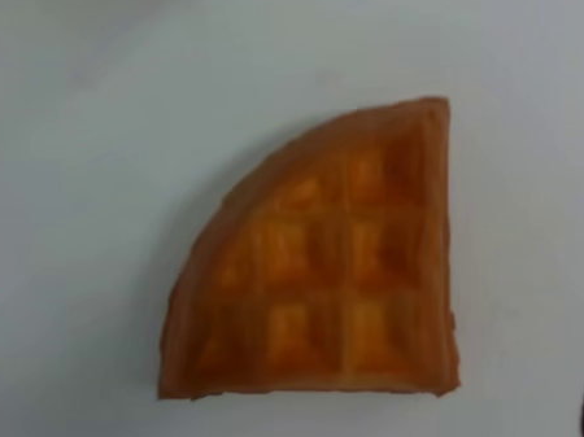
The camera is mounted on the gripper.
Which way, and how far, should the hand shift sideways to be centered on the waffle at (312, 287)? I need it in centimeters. 1.6cm to the right
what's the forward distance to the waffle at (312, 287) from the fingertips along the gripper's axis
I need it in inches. ~3.0in
